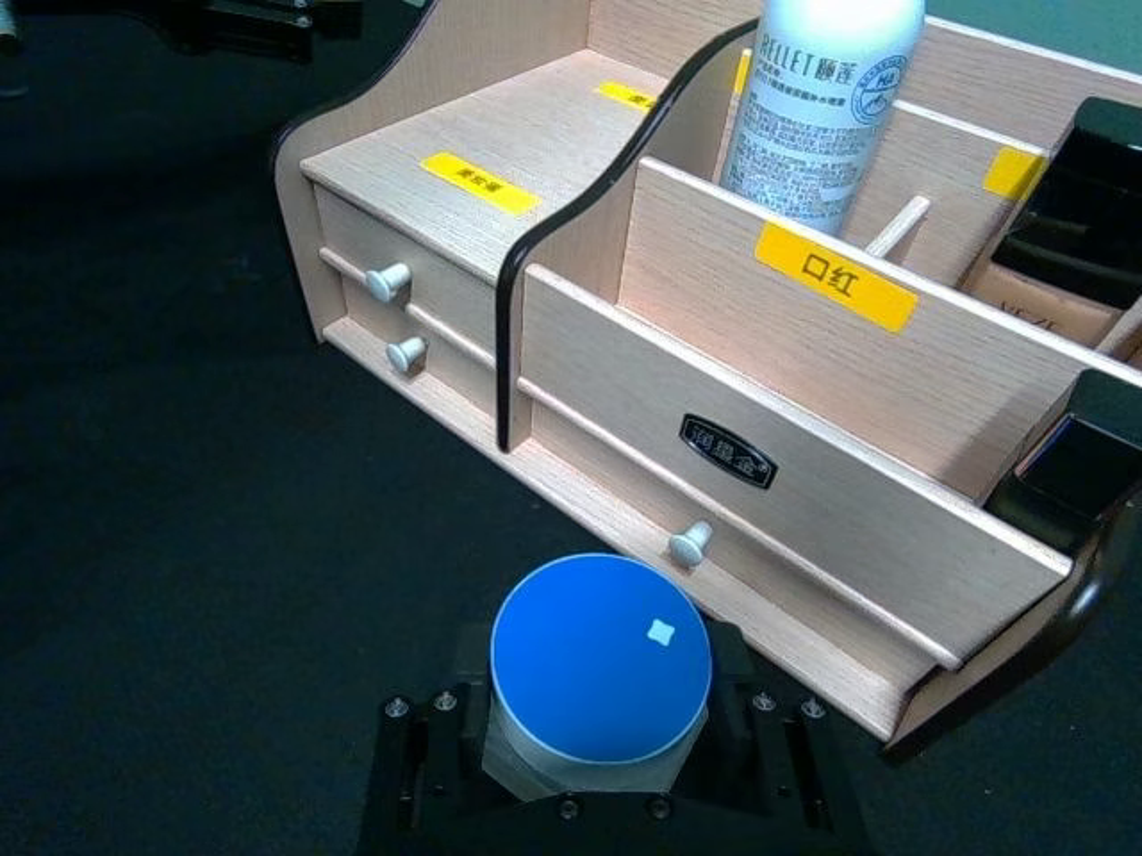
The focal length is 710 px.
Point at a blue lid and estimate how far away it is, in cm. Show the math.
Position in the image: (598, 650)
Edge pixels: (491, 658), (709, 658)
Size in the image = 709 - 491 = 218 px
Actual size ~ 4.6 cm
Distance = focal length * actual size / size in the image = 710 * 4.6 / 218 = 15.0 cm
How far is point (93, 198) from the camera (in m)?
0.377
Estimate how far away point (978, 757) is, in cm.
21.1
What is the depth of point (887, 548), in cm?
18.0
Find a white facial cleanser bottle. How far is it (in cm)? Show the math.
Position in the image: (832, 90)
Edge pixels: (750, 72), (886, 121)
Size in the image = sqrt((886 - 750)**2 + (121 - 72)**2) = 145 px
Actual size ~ 4.2 cm
Distance = focal length * actual size / size in the image = 710 * 4.2 / 145 = 20.6 cm
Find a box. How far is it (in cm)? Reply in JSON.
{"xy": [784, 409], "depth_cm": 17.8}
